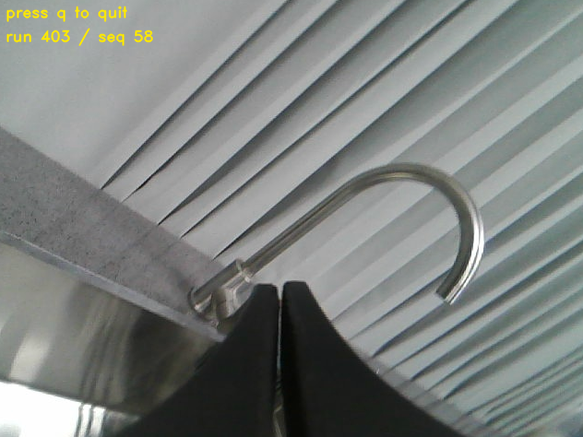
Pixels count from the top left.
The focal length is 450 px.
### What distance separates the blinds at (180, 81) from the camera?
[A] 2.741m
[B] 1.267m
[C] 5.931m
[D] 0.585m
D

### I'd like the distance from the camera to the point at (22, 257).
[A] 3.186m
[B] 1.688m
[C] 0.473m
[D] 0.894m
C

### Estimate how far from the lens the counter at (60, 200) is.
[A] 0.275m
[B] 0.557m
B

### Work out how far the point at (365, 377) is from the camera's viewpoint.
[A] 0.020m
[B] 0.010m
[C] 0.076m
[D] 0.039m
C

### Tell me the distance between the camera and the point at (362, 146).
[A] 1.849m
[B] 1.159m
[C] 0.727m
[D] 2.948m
C

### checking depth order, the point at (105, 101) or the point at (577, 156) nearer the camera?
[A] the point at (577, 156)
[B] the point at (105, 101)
B

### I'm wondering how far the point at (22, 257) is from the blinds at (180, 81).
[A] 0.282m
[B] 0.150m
A

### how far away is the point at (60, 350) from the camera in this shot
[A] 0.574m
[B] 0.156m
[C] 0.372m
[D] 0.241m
A

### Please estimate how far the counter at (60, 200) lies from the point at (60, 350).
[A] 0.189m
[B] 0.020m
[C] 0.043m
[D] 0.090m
A

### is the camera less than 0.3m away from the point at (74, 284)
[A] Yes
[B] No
B

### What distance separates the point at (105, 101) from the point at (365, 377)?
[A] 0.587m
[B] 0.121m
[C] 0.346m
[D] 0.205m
A

